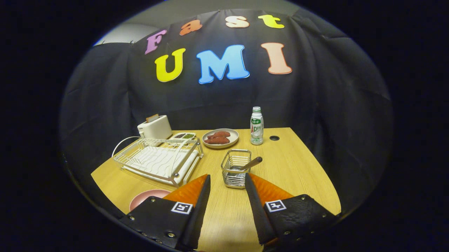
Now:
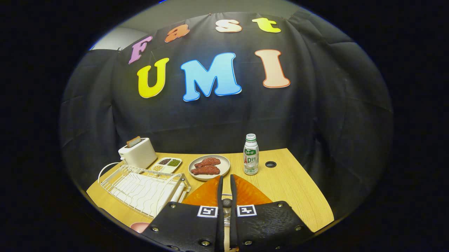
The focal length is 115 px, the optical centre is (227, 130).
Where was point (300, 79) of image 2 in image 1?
[301, 68]
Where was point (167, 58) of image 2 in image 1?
[184, 49]
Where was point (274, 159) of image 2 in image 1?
[277, 134]
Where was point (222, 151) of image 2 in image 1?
[232, 127]
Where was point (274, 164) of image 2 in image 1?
[278, 138]
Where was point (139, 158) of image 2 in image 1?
[156, 132]
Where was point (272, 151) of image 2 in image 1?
[276, 128]
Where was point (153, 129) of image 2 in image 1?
[169, 109]
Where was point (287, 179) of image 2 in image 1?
[288, 148]
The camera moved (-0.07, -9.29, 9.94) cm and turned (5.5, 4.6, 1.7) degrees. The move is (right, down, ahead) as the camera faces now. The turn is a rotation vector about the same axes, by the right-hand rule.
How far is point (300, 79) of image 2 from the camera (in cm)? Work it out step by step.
Same point in image 1: (301, 68)
Lens distortion: too large to triangulate
Depth ≈ 52.7 cm
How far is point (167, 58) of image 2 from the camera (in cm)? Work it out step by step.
Same point in image 1: (184, 49)
Lens distortion: too large to triangulate
Depth ≈ 55.7 cm
